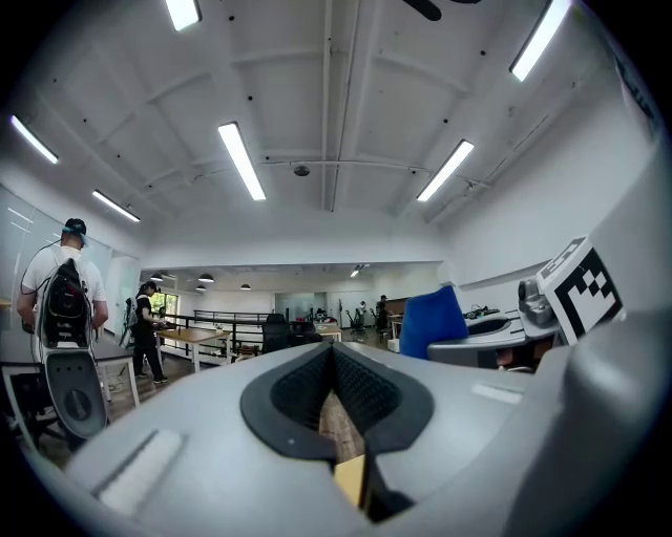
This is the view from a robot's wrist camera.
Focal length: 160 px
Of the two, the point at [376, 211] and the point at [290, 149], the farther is the point at [376, 211].
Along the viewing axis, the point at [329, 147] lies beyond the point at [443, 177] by 1.1 feet.
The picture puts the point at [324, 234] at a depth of 11.1 feet.
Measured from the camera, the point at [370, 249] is 11.1 feet away.
